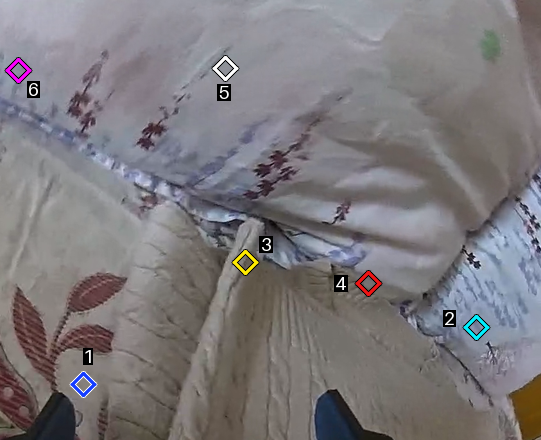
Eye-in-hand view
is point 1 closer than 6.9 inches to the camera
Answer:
Yep
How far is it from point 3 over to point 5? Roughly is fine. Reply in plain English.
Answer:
Approximately 4 inches.
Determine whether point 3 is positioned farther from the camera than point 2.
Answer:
Nope
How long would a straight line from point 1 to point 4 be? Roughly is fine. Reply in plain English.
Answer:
They're about 9 inches apart.
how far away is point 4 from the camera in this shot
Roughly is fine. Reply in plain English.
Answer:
It's roughly 11 inches from the lens.
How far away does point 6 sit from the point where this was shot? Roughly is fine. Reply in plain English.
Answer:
Point 6 sits about 6 inches away.
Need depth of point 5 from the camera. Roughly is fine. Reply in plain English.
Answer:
Estimated at 7 inches.
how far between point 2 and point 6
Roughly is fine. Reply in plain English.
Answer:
Around 19 inches, point to point.
